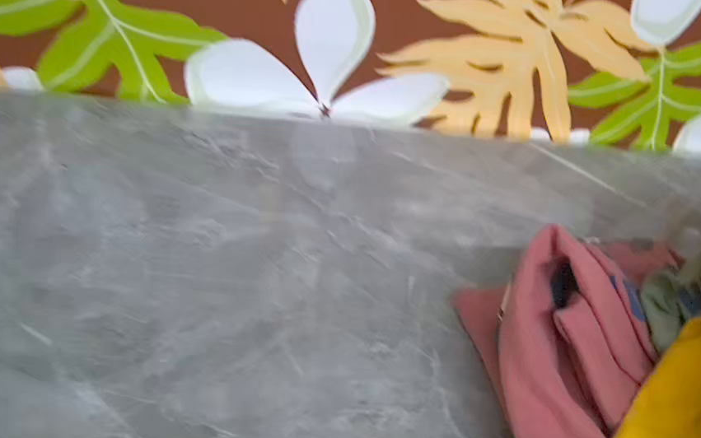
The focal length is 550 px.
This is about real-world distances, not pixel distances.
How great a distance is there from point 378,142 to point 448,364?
221mm

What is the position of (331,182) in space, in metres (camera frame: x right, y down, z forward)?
(-0.010, -0.024, 0.440)

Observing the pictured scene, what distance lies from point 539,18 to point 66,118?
391 millimetres

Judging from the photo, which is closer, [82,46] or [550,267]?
[550,267]

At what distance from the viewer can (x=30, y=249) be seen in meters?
0.355

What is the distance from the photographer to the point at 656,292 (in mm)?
301

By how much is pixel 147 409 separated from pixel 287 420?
67 mm

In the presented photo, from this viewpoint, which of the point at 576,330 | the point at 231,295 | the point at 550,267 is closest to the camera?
the point at 576,330

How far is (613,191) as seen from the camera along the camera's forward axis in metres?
0.487

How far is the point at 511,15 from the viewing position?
49.8 cm

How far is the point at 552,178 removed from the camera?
0.488 meters

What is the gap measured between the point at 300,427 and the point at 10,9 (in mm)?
378

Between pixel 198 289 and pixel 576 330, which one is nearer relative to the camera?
pixel 576 330

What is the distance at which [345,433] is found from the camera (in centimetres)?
28.4

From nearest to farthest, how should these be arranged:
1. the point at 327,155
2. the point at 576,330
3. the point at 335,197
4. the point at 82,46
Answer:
1. the point at 576,330
2. the point at 335,197
3. the point at 327,155
4. the point at 82,46

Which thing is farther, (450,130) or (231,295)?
(450,130)

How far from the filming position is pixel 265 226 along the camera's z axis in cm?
39.6

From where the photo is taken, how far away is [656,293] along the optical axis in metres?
0.301

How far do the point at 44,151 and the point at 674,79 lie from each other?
558 millimetres

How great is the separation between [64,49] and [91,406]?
0.310 m

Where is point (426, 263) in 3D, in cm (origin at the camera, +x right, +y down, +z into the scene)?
(5.6, 3.0, 38.7)

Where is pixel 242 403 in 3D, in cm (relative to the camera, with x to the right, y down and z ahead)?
(-5.4, 9.1, 29.2)

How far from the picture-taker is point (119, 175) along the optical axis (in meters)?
0.415
